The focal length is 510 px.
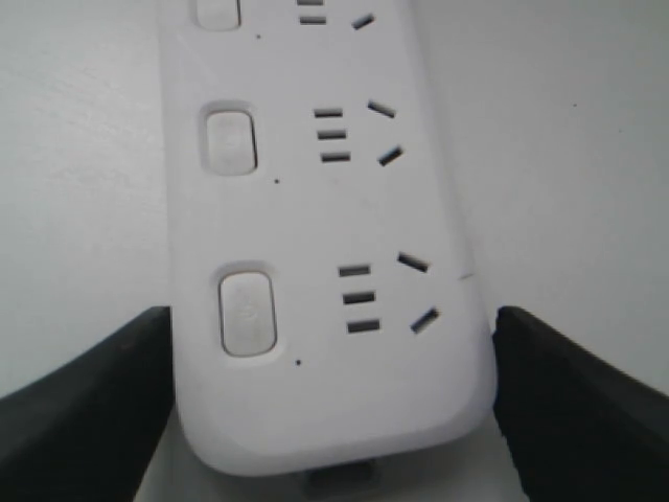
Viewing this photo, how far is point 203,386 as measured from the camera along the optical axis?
10.4cm

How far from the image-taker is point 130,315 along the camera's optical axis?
133 millimetres

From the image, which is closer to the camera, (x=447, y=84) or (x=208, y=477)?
(x=208, y=477)

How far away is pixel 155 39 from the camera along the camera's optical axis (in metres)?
0.16

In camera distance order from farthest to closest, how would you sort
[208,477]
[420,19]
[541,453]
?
1. [420,19]
2. [208,477]
3. [541,453]

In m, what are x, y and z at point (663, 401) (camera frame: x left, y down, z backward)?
(-0.050, 0.026, -0.079)

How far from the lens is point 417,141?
130 mm

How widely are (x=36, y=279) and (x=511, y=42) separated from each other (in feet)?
0.54

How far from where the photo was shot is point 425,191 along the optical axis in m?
0.12

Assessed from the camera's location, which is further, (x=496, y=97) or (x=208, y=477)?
(x=496, y=97)

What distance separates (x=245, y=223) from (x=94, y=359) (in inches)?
1.61

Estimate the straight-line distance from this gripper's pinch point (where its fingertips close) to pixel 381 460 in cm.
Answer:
3.0

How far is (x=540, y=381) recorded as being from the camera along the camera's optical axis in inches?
3.88

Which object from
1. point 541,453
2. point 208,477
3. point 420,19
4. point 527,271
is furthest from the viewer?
point 420,19

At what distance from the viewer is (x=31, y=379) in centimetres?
12.5

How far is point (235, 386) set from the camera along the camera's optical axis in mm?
104

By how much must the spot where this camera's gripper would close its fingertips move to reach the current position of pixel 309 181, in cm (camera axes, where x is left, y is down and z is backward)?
(0.7, -4.3, -0.1)

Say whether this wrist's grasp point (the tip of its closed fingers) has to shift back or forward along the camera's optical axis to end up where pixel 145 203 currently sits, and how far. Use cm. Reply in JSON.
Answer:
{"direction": "forward", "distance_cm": 2.4}

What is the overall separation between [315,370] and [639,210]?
0.12m

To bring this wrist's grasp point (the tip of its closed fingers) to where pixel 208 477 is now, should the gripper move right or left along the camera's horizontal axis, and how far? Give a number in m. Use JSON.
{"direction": "left", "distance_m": 0.031}

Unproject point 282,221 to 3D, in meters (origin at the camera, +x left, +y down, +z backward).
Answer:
(0.011, -0.001, -0.117)

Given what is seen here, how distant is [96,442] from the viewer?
8.3cm

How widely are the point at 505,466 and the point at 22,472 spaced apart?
11.3 centimetres

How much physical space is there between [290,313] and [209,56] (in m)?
0.07

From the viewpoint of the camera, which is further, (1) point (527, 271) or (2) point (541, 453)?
(1) point (527, 271)

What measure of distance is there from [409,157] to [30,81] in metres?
0.11

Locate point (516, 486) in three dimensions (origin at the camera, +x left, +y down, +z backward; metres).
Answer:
(-0.047, 0.066, -0.132)
